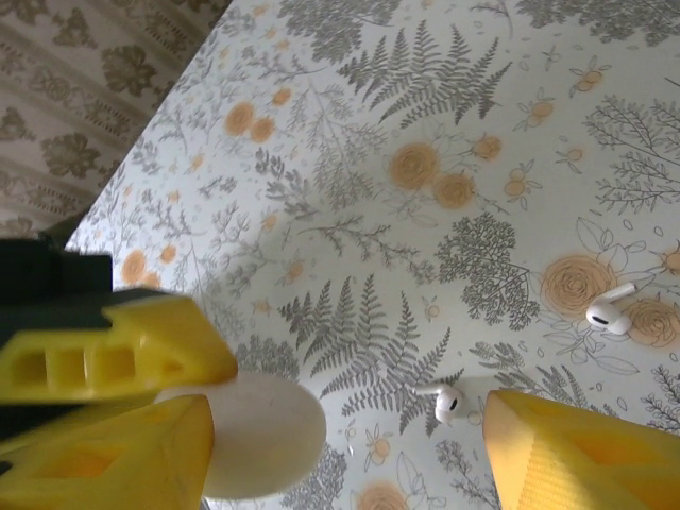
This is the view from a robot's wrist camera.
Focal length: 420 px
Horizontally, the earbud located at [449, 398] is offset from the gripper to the right.
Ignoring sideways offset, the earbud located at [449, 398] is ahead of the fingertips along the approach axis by 127 mm.
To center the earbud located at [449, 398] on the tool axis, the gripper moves 67 mm right and 120 mm down.
